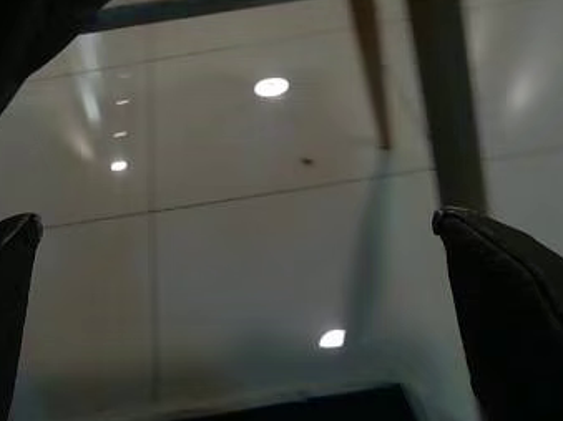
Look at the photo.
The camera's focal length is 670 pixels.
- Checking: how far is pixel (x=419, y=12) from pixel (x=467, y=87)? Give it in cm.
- About 9.5cm
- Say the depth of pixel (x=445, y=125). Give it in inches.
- About 24.4in
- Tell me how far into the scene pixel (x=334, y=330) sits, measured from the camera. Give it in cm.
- About 107.0cm
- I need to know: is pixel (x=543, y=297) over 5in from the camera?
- No
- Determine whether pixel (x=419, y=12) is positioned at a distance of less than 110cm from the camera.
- Yes
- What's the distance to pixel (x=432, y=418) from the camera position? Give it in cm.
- About 95.9cm
